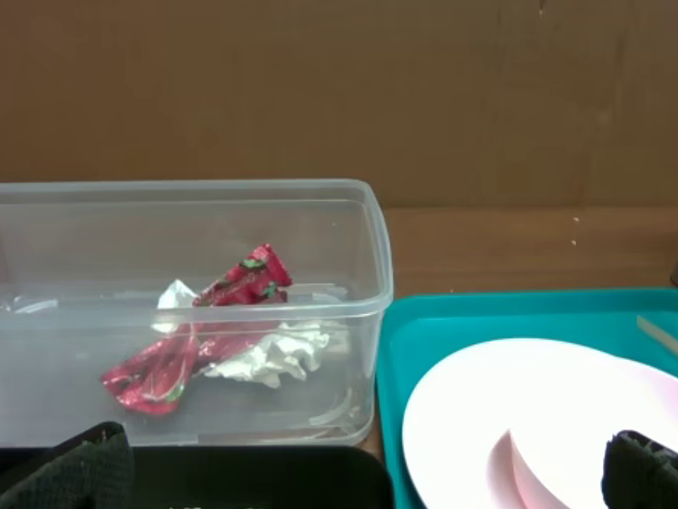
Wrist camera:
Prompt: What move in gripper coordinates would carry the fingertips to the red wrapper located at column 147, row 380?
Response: left by 4.8 inches; down by 3.8 inches; forward by 5.7 inches

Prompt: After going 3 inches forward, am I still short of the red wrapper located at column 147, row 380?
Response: yes

